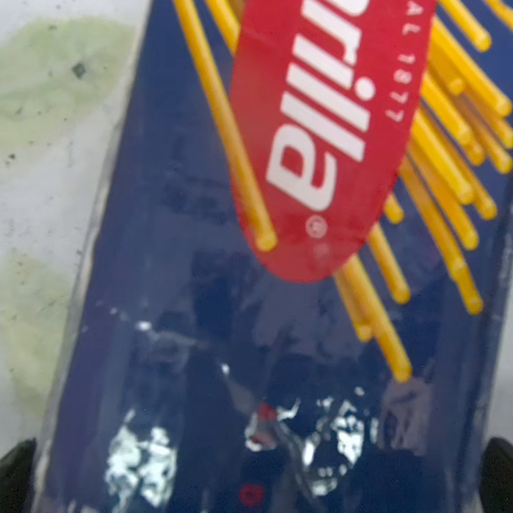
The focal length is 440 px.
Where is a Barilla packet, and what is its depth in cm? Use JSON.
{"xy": [261, 442], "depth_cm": 7.1}
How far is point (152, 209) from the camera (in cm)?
7.5
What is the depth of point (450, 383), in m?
0.076
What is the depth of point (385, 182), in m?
0.079
